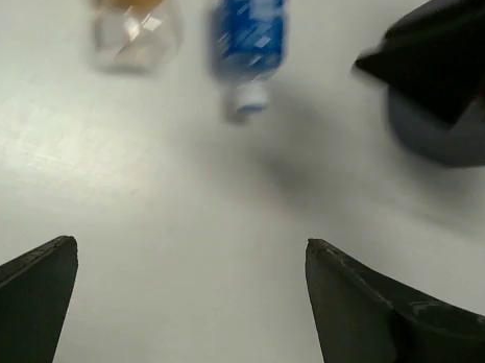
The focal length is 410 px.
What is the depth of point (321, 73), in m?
0.485
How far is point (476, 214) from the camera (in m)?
0.619
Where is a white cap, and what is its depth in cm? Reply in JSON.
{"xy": [251, 95], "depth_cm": 38.3}
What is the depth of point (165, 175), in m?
0.381
